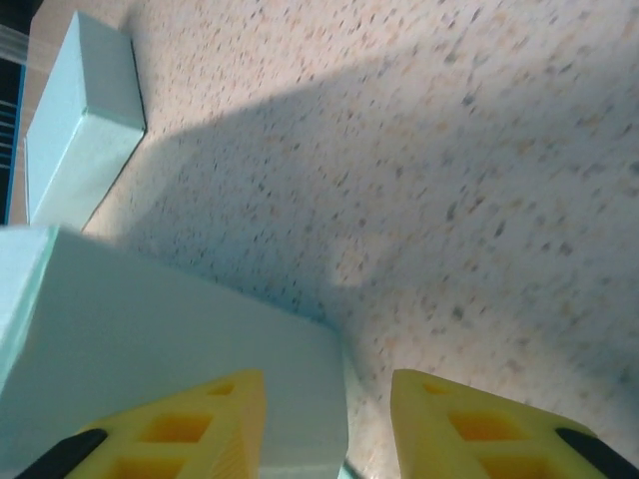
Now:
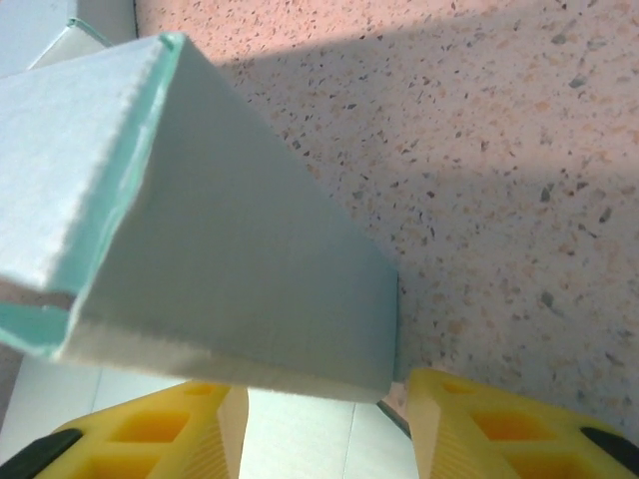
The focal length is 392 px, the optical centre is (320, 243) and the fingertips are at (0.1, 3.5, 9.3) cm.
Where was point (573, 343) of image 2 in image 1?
[482, 353]
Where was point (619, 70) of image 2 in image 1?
[501, 83]
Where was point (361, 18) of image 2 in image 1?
[296, 61]
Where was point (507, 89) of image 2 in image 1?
[413, 113]
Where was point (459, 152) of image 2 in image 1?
[380, 179]
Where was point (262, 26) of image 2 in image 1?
[226, 79]
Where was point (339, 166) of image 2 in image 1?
[293, 203]
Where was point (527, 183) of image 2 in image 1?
[435, 204]
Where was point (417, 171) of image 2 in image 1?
[351, 201]
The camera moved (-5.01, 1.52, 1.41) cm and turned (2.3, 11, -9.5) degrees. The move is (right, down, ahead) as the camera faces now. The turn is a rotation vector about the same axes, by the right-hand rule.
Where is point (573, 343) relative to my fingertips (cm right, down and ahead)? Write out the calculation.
Same point in image 1: (482, 353)
Lens distortion: small
Corrected for the turn = (482, 353) rotated by (-2.3, -11, 9.5) degrees = (381, 382)
Shift in x = 381 − 573 = -192 px
Pixels from centre = 381 − 320 = 61 px
Depth = (focal length × move right − pixels from centre × move ahead) ÷ shift = (392 × (-5.01) − 61 × 1.41) ÷ (-192) = (-1963.92 − 86.01) ÷ (-192) = -2049.93 ÷ (-192) = 10.7 cm
Right of the camera = (x − centre x) × depth ÷ focal length = (573 − 320) × 10.7 ÷ 392 = 6.9 cm
Down from the camera = (y − centre y) × depth ÷ focal length = (343 − 243) × 10.7 ÷ 392 = 2.7 cm
From the fingertips = (right, down, depth) − fingertips = (6.9, 2.7, 10.7) − (0.1, 3.5, 9.3) = (6.8, -0.8, 1.4) cm
If I closed now, would that point be between the fingertips? no
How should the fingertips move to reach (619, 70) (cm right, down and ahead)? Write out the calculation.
Same point in image 1: (501, 83)
Lens distortion: small
Corrected for the turn = (501, 83) rotated by (-2.3, -11, 9.5) degrees = (435, 135)
Shift in x = 435 − 619 = -184 px
Pixels from centre = 435 − 320 = 115 px
Depth = (focal length × move right − pixels from centre × move ahead) ÷ shift = (392 × (-5.01) − 115 × 1.41) ÷ (-184) = (-1963.92 − 162.15) ÷ (-184) = -2126.07 ÷ (-184) = 11.6 cm
Right of the camera = (x − centre x) × depth ÷ focal length = (619 − 320) × 11.6 ÷ 392 = 8.8 cm
Down from the camera = (y − centre y) × depth ÷ focal length = (70 − 243) × 11.6 ÷ 392 = -5.1 cm
From the fingertips = (right, down, depth) − fingertips = (8.8, -5.1, 11.6) − (0.1, 3.5, 9.3) = (8.7, -8.6, 2.3) cm
If I closed now, would that point be between the fingertips? no
